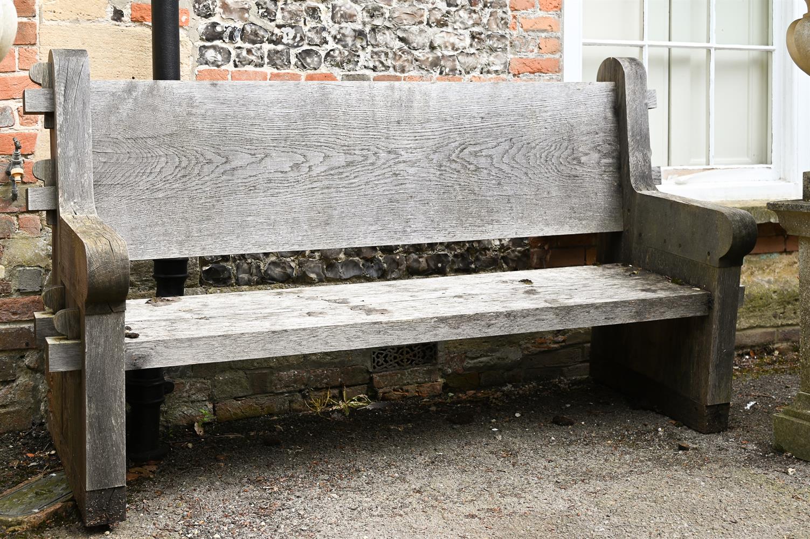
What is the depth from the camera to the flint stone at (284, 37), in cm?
314.3
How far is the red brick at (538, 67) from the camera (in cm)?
350.6
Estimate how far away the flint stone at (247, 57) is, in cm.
308.8
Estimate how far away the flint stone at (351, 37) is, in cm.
322.7
